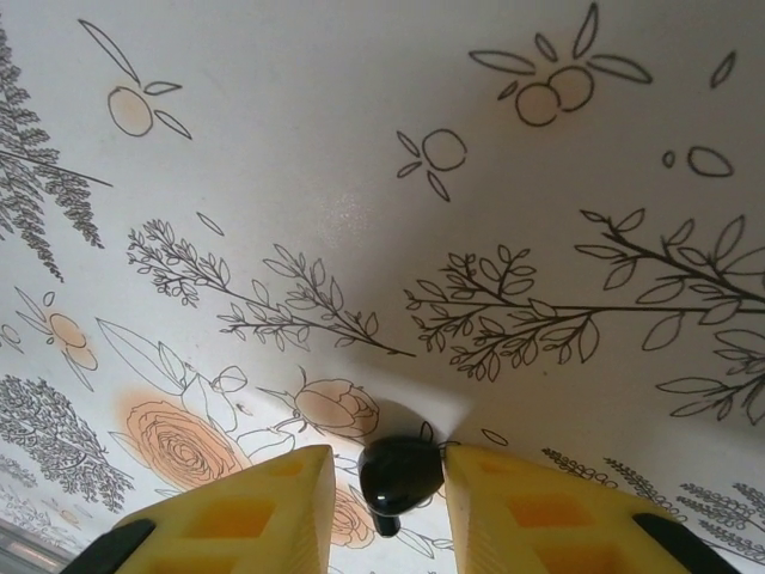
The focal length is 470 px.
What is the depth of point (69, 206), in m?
0.091
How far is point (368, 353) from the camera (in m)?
0.085
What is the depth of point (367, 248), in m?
0.074
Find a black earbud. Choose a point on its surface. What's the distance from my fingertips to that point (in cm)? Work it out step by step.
Where the fingertips would meet: at (391, 464), depth ≈ 9.3 cm
Black earbud: at (399, 466), depth ≈ 8.9 cm
Ahead = object depth - fingertip depth = 8.9 - 9.3 = -0.4 cm
Right of the fingertips ≈ 0.1 cm
Down from the fingertips ≈ -0.1 cm
Straight-line distance = √(ahead² + right² + down²) = √((-0.4)² + 0.1² + (-0.1)²) = 0.4 cm
